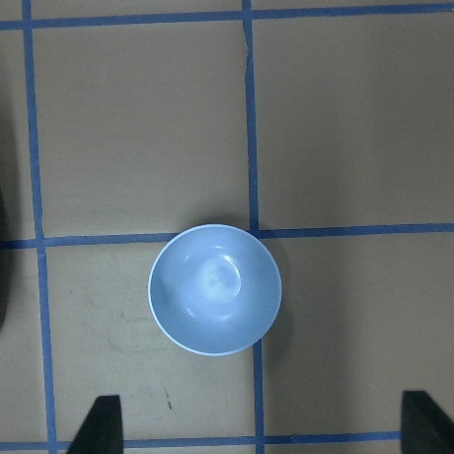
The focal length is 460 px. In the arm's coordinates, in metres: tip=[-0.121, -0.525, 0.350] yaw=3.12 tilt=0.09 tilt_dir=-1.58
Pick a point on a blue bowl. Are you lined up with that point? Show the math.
Blue bowl: pixel (214, 285)
Spot straight below the gripper: (237, 281)
Offset right in the picture ≈ -0.026 m
Offset up in the picture ≈ -0.005 m
Picture right, in the arm's axes = (cos(yaw), sin(yaw)) = (cos(3.12), sin(3.12)) = (-1.000, 0.022)
Picture up, in the arm's axes = (-sin(yaw), cos(yaw)) = (-0.022, -1.000)
Move = offset right × picture right + offset up × picture up = -0.026 × (-1.000, 0.022) + (-0.005) × (-0.022, -1.000) = (0.026, 0.004) m
New position = tip + move = (-0.121, -0.525) + (0.026, 0.004) = (-0.095, -0.521) m
Distance to move = √(0.026² + 0.004²) = 0.026 m
Lined up (within 0.02 m)? 0.026 ≥ 0.02, so no
